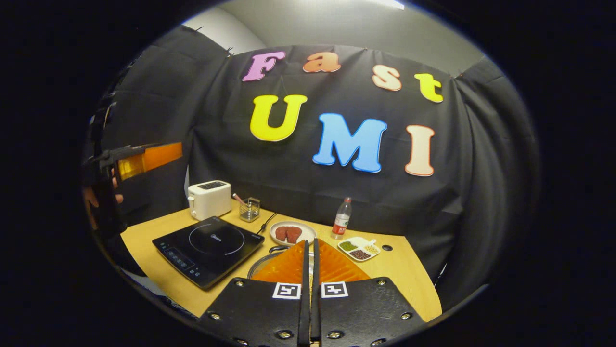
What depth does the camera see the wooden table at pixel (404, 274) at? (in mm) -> Approximately 365 mm.
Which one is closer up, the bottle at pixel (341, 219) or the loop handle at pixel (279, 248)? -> The loop handle.
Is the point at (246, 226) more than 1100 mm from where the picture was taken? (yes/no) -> No.
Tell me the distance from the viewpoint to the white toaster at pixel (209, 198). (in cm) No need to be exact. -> Approximately 56 cm.
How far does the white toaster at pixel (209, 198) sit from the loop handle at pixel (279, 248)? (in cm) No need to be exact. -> Approximately 38 cm.
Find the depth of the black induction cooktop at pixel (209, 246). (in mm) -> Approximately 353 mm.
